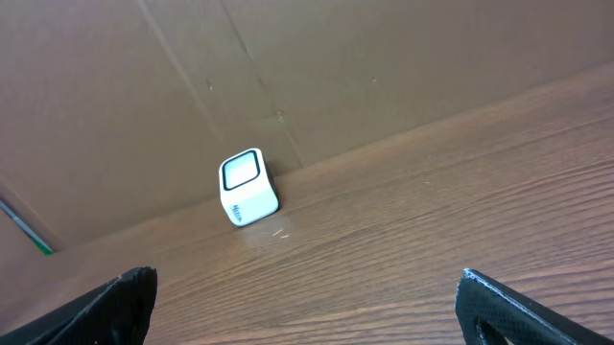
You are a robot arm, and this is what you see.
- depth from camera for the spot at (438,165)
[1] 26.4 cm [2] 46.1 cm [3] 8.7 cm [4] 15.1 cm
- [2]
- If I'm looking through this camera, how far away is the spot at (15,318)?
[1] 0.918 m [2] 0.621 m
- [2]
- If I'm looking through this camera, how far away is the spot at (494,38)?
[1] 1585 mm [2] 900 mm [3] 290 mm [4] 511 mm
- [4]
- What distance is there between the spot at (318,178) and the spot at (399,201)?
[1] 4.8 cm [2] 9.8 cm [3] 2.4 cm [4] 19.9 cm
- [4]
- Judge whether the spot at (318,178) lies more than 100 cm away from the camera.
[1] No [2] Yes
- [1]
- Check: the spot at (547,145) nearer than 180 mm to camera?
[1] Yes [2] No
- [2]
